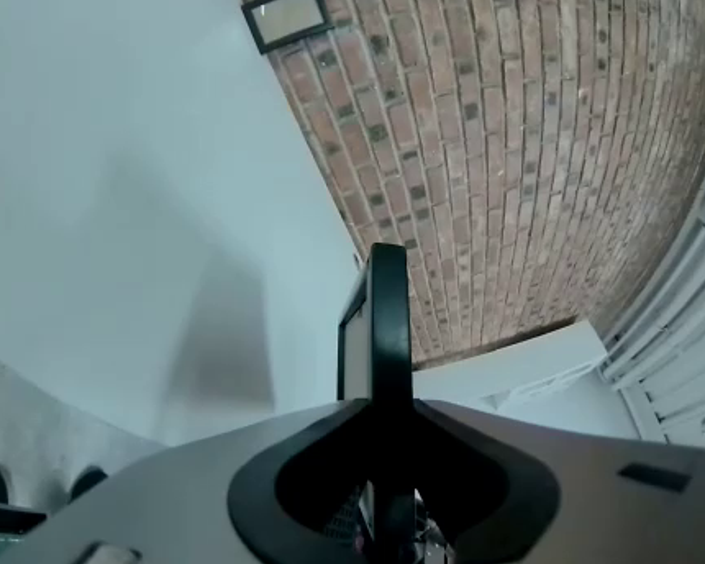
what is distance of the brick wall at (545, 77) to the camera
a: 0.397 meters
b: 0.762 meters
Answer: a
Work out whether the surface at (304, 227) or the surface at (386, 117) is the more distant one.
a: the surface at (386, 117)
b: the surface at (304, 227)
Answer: a
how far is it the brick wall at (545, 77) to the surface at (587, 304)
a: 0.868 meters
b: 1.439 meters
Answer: b
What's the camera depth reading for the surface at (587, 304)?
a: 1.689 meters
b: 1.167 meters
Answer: b
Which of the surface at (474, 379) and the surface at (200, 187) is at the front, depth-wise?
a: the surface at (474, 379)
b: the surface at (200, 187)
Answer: b
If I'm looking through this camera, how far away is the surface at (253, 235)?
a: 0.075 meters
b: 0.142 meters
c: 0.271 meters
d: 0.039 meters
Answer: c
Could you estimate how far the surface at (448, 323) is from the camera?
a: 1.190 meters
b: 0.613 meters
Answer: a
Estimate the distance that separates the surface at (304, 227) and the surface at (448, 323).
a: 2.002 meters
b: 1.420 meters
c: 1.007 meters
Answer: c
